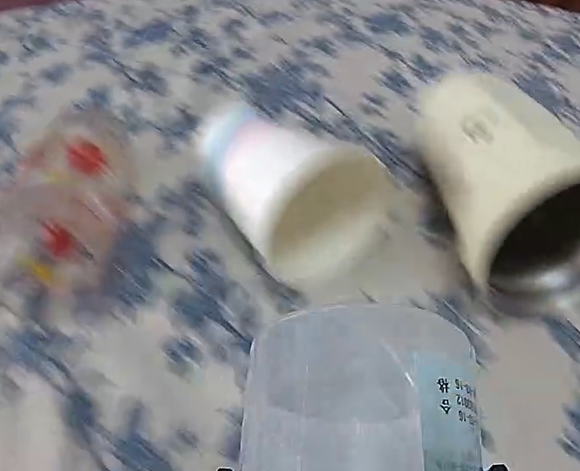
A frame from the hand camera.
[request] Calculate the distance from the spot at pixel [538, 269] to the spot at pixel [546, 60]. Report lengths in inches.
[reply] 13.7
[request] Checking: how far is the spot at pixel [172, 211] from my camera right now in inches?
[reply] 11.5
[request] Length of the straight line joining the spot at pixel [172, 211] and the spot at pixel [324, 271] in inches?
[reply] 3.7
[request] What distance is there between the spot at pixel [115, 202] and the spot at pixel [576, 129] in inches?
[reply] 14.1
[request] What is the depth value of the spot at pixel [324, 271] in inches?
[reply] 10.2
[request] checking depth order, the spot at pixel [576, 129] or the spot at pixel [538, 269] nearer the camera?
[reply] spot at pixel [538, 269]
